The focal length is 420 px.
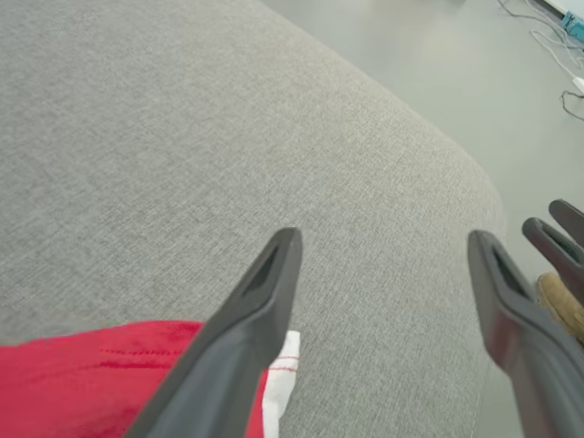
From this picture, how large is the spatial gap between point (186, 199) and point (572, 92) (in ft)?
7.28

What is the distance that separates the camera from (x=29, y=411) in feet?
0.44

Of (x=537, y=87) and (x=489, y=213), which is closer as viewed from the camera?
(x=489, y=213)

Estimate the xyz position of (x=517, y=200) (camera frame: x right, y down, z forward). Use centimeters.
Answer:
(63.3, -5.4, 108.0)

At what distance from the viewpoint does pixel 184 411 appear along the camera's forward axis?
0.07 meters

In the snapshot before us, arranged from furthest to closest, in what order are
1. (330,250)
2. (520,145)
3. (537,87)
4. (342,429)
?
(537,87) > (520,145) > (330,250) > (342,429)

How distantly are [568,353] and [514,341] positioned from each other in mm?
10

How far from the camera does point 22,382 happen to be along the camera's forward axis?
0.14m

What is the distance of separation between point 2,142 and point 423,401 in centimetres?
24.6

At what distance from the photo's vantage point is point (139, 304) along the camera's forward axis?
188mm

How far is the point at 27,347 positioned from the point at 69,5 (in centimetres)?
25.0

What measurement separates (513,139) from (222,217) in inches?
54.05

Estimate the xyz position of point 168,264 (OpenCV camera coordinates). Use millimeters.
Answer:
(-55, 21, 204)

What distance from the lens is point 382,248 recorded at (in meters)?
0.27

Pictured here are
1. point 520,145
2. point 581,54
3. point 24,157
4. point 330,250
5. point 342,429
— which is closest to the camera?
point 342,429

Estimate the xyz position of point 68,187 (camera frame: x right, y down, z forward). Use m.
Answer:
(-0.102, -0.015, 0.212)

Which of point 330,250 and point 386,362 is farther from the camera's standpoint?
point 330,250

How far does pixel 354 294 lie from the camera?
0.23 metres

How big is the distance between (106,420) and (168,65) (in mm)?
233

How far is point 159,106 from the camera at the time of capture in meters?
0.27

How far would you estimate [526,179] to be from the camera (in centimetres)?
116.6

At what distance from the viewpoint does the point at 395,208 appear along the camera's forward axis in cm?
29.8
